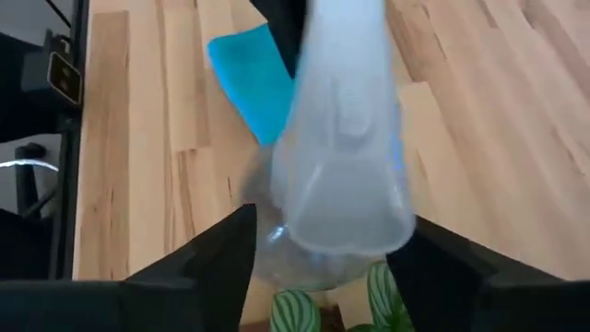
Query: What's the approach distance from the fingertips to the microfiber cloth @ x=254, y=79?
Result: ~0.263 metres
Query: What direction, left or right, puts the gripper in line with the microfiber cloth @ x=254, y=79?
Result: Left
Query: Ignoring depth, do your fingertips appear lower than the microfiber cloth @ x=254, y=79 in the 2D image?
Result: Yes
